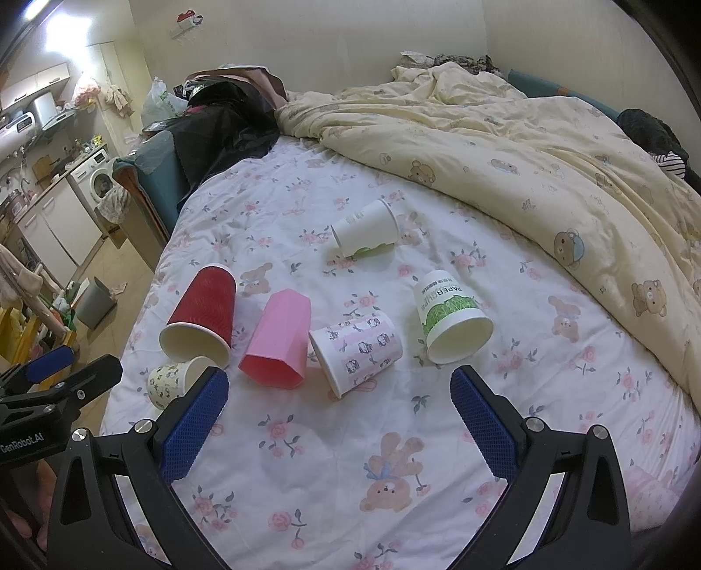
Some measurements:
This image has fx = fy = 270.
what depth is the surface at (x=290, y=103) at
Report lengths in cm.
~82.0 centimetres
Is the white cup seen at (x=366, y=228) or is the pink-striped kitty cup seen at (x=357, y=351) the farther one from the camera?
The white cup
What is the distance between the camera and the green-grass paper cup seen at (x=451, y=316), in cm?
~22.8 centimetres
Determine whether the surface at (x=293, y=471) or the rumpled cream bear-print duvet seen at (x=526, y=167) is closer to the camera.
The surface at (x=293, y=471)
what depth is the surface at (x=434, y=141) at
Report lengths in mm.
~440 millimetres
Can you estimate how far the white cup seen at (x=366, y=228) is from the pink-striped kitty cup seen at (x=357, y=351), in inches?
~7.3 inches
